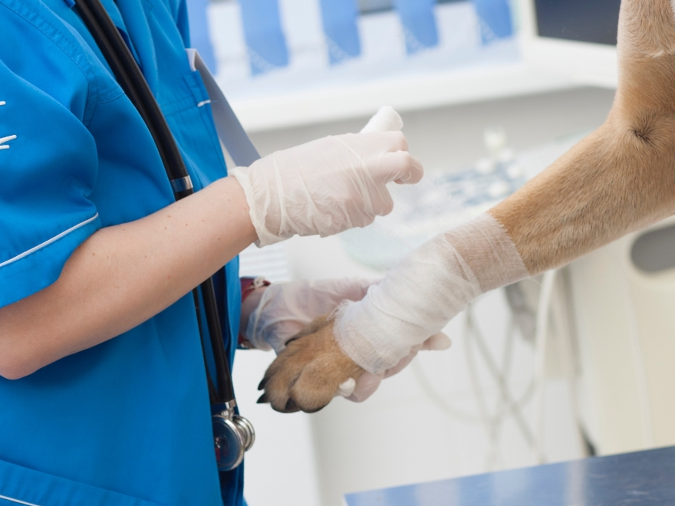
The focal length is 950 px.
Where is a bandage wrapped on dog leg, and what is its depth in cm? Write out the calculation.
Location: (426, 293)
Edges: (343, 351), (507, 236)
Span in pixels = √((507 − 343)² + (351 − 236)²) = 200 px
Real span ≈ 18.5 cm
Distance from the camera = focal length × real span / span in pixels = 950 × 18.5 / 200 = 87.9 cm
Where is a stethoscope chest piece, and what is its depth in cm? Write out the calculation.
Location: (230, 437)
Edges: (227, 405), (233, 468)
Span in pixels = √((233 − 227)² + (468 − 405)²) = 63 px
Real span ≈ 5.7 cm
Distance from the camera = focal length × real span / span in pixels = 950 × 5.7 / 63 = 86.0 cm
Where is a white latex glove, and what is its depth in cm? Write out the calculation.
Location: (311, 306)
Edges: (261, 301), (446, 349)
Span in pixels = √((446 − 261)² + (349 − 301)²) = 191 px
Real span ≈ 20.3 cm
Distance from the camera = focal length × real span / span in pixels = 950 × 20.3 / 191 = 101.0 cm
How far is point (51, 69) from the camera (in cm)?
72.3
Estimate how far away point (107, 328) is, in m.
0.730
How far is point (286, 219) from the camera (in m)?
0.808
